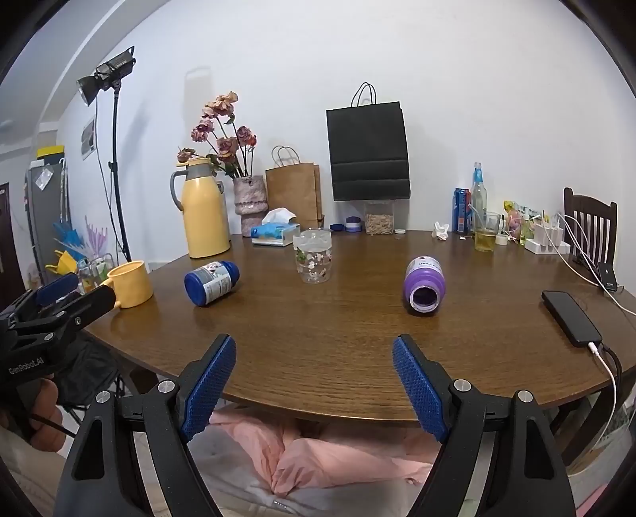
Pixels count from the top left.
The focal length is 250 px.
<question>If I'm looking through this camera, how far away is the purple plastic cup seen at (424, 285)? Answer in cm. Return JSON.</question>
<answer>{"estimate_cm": 29.5}</answer>
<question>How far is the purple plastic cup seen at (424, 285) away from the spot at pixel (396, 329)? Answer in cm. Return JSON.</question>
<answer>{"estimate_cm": 6.8}</answer>
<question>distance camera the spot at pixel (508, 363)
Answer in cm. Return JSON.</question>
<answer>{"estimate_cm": 19.3}</answer>
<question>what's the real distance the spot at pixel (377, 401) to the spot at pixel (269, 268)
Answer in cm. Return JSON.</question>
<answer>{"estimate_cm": 41.2}</answer>
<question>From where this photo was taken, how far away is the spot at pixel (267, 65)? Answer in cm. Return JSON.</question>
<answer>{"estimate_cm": 74.0}</answer>
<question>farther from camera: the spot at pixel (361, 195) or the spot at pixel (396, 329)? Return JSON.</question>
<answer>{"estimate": "spot at pixel (361, 195)"}</answer>
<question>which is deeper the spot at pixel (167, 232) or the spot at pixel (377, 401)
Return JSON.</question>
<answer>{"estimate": "spot at pixel (167, 232)"}</answer>
